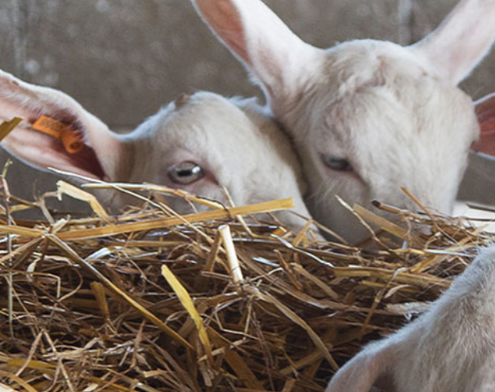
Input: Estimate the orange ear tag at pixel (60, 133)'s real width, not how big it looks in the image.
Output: approximately 0.010 metres
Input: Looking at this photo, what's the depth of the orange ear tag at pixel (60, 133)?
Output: approximately 0.670 metres
